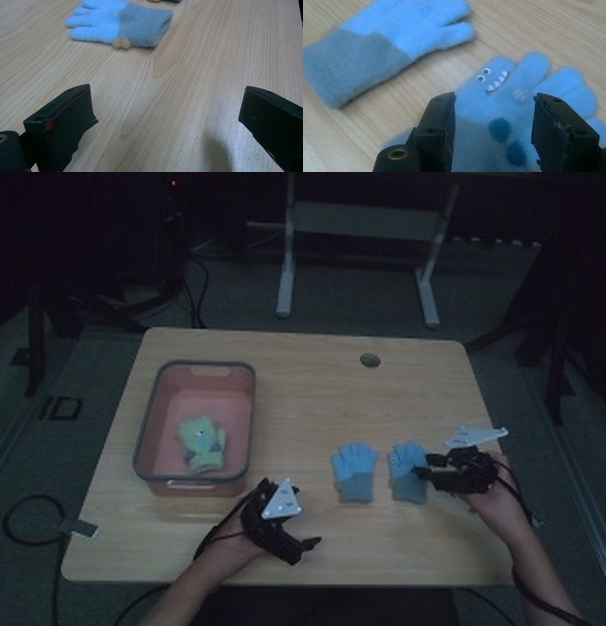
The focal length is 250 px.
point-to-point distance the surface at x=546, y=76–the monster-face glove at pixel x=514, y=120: 4.4 cm
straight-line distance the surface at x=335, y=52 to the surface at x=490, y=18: 11.9 cm
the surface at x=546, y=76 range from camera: 17.6 cm
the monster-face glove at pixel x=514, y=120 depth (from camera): 15.8 cm
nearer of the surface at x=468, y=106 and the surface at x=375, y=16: The surface at x=468, y=106
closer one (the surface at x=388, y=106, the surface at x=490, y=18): The surface at x=388, y=106
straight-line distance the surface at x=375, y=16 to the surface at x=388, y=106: 7.7 cm
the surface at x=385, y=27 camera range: 19.1 cm
